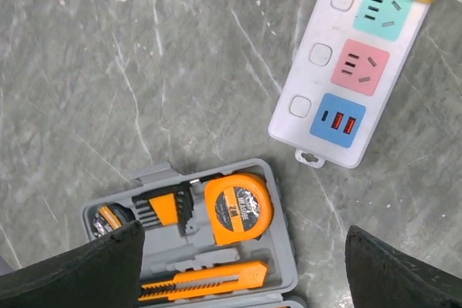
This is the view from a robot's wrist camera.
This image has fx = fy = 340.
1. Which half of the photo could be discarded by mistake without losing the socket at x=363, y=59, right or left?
left
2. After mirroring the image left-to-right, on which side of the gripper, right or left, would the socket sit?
left
